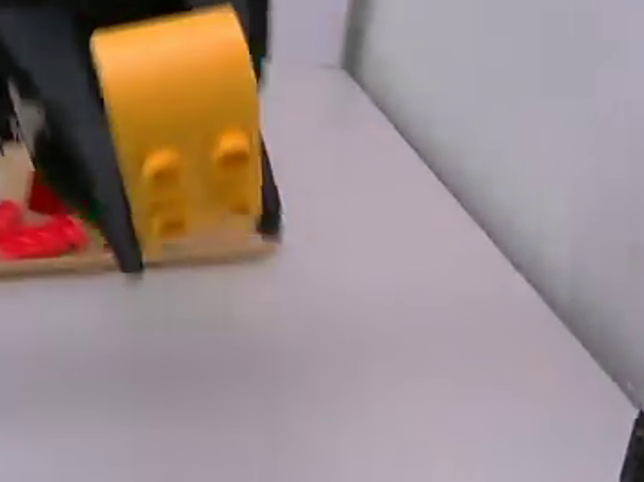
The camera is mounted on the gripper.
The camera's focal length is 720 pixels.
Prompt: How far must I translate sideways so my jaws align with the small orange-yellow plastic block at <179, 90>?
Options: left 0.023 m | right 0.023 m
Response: left 0.023 m

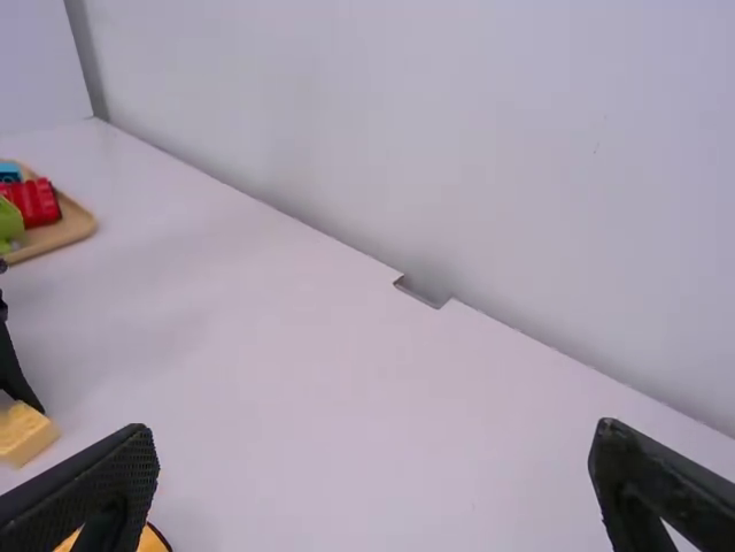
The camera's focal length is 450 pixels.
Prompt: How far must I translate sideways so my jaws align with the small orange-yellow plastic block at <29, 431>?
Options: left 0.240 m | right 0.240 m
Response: left 0.240 m

